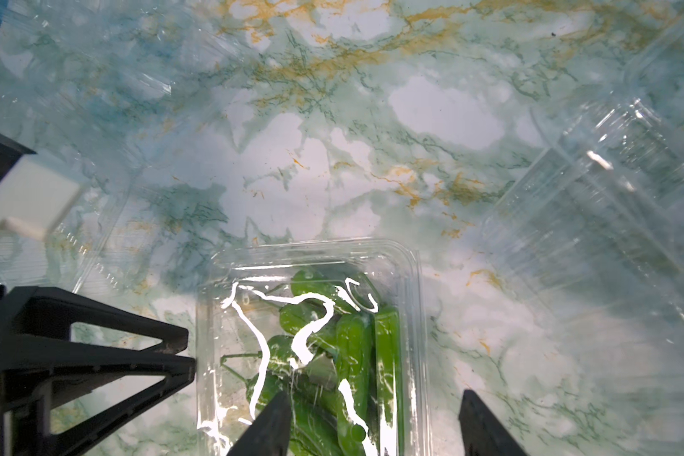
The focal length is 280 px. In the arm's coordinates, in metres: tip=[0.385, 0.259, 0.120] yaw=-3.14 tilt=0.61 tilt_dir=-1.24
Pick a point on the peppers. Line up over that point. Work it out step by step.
Peppers: pixel (354, 348)
Going straight down, the gripper lands at: (396, 349)
Error right in the picture ≈ -0.025 m
Error up in the picture ≈ 0.000 m
Picture right, in the arm's axes = (cos(yaw), sin(yaw)) = (cos(-3.14), sin(-3.14)) = (-1.000, -0.002)
Picture up, in the arm's axes = (-sin(yaw), cos(yaw)) = (0.002, -1.000)
Move = error right × picture right + error up × picture up = -0.025 × (-1.000, -0.002) + 0.000 × (0.002, -1.000) = (0.025, 0.000) m
Target = tip + move = (0.385, 0.259) + (0.025, 0.000) = (0.410, 0.259) m
Length of the move = √(0.025² + 0.000²) = 0.025 m
Lined up already (within 0.02 m)? 0.025 ≥ 0.02, so no
